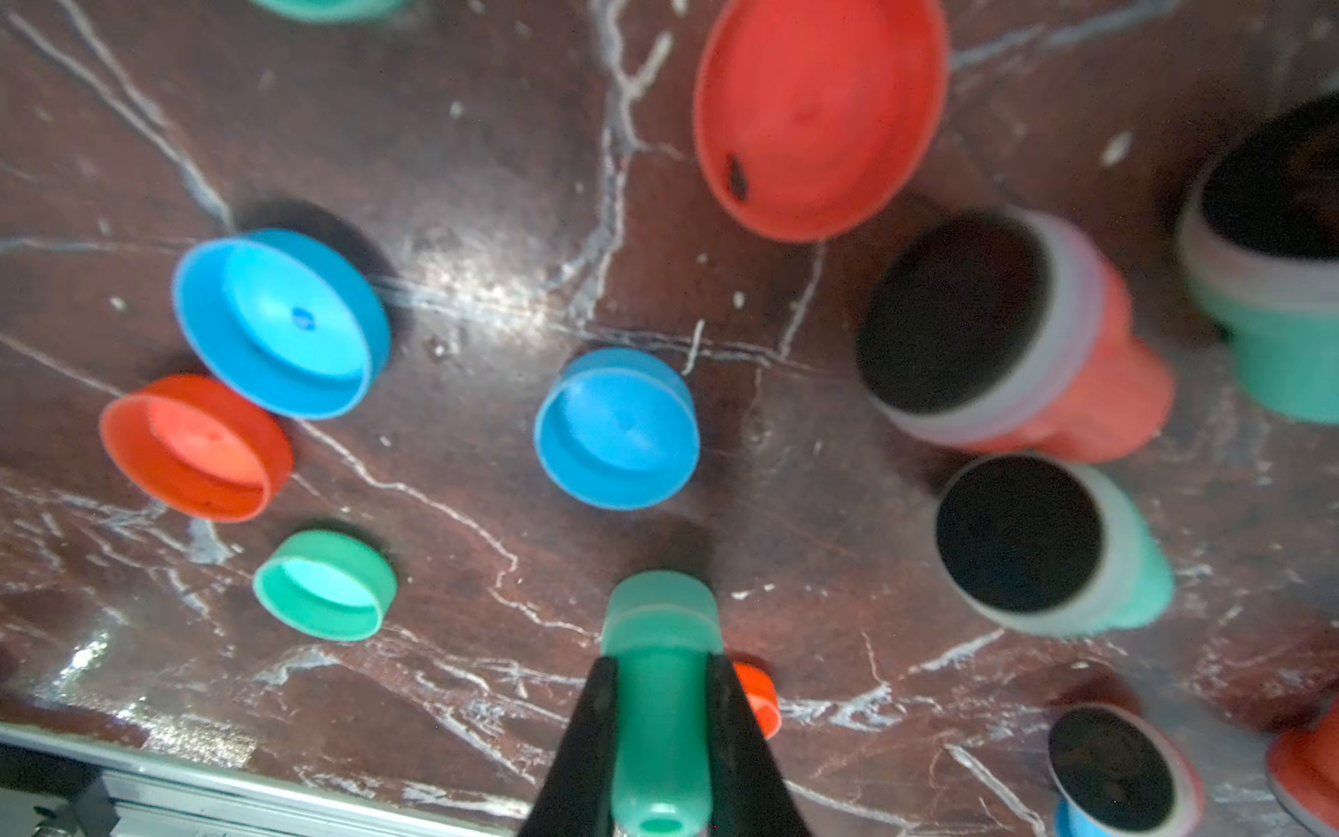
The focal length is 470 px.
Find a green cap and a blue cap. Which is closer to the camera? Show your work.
Green cap: at (325, 584), depth ~ 10.9 cm
Blue cap: at (618, 427), depth ~ 8.2 cm
Depths: 8.2 < 10.9
Closer: blue cap
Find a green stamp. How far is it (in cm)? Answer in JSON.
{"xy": [661, 653], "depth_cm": 8.8}
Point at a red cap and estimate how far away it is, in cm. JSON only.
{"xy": [196, 445], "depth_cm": 8.7}
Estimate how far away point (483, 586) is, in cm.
11.0
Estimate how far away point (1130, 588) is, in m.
0.064
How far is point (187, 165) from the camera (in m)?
0.064
